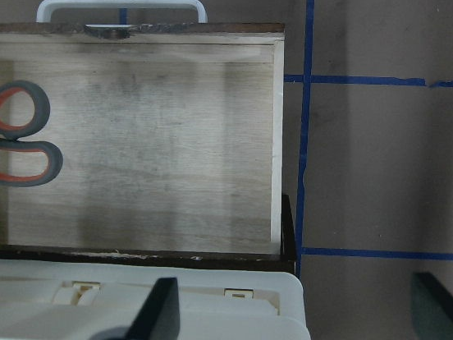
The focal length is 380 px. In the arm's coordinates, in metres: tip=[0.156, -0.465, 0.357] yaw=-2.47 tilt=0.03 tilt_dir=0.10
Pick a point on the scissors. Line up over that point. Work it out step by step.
Scissors: pixel (11, 132)
Going straight down, the gripper lands at: (284, 189)
Offset right in the image: about -0.196 m
Offset up in the image: about 0.061 m
Image right, in the arm's axes = (cos(yaw), sin(yaw)) = (cos(-2.47), sin(-2.47)) = (-0.783, -0.622)
Image up, in the arm's axes = (-sin(yaw), cos(yaw)) = (0.622, -0.783)
Move = offset right * image right + offset up * image up = -0.196 * (-0.783, -0.622) + 0.061 * (0.622, -0.783) = (0.191, 0.074) m
Target = tip + move = (0.156, -0.465) + (0.191, 0.074) = (0.347, -0.391) m
Distance to move = sqrt(0.191^2 + 0.074^2) = 0.205 m
Lined up before moving (within 0.02 m)? 0.205 >= 0.02, so no
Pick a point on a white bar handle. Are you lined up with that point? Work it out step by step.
White bar handle: pixel (51, 3)
Going straight down, the gripper lands at: (284, 189)
Offset right in the image: about -0.219 m
Offset up in the image: about 0.179 m
Image right, in the arm's axes = (cos(yaw), sin(yaw)) = (cos(-2.47), sin(-2.47)) = (-0.783, -0.622)
Image up, in the arm's axes = (-sin(yaw), cos(yaw)) = (0.622, -0.783)
Move = offset right * image right + offset up * image up = -0.219 * (-0.783, -0.622) + 0.179 * (0.622, -0.783) = (0.283, -0.004) m
Target = tip + move = (0.156, -0.465) + (0.283, -0.004) = (0.439, -0.469) m
Distance to move = sqrt(0.283^2 + (-0.004)^2) = 0.283 m
Lined up (within 0.02 m)? 0.283 >= 0.02, so no
